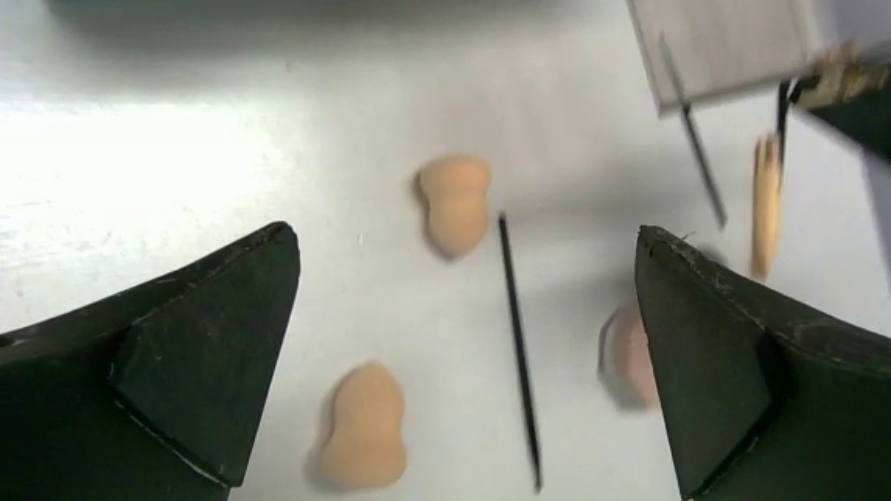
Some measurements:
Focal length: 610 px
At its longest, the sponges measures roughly 55 millimetres.
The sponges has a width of 34 millimetres.
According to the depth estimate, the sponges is 276 millimetres from the camera.
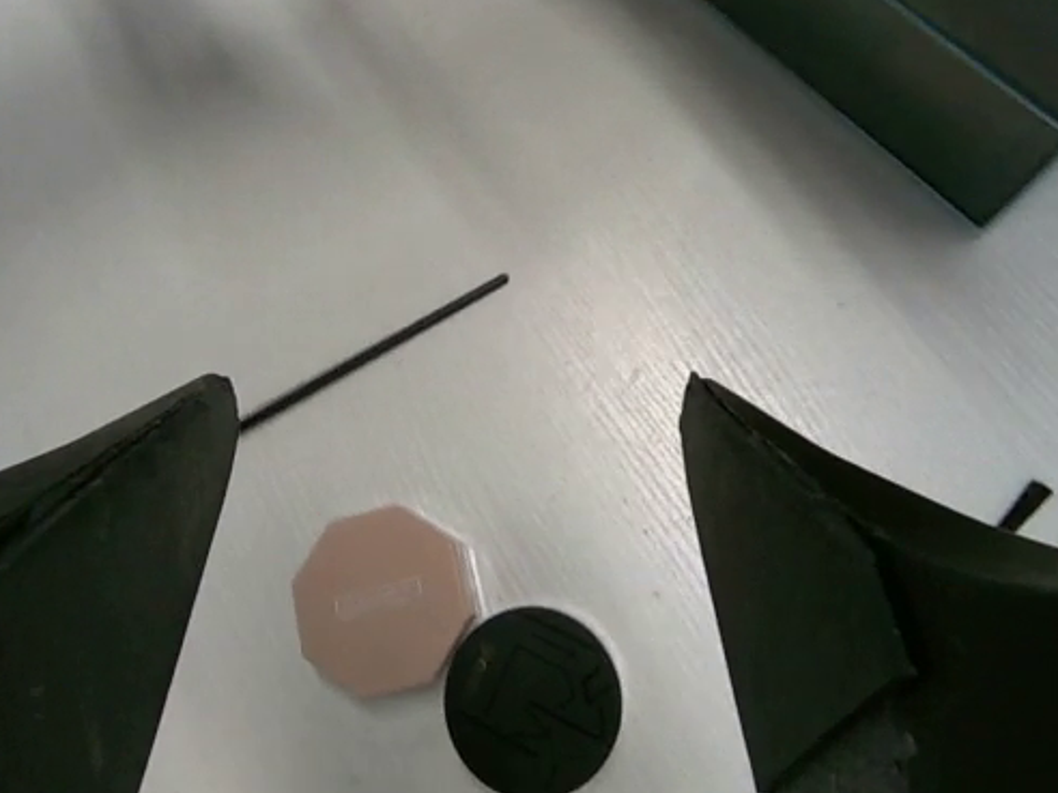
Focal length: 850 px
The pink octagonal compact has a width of 63 millimetres.
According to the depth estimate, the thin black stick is 364 millimetres from the camera.
